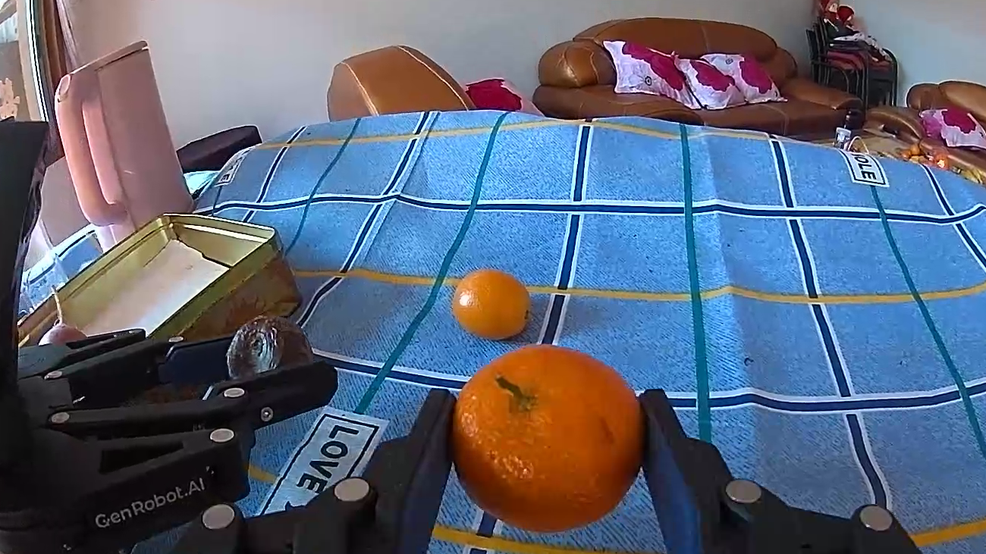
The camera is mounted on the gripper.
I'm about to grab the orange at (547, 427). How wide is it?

about 44 millimetres

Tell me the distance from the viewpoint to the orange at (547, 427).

about 94 millimetres

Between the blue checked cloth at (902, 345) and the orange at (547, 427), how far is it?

about 227 millimetres

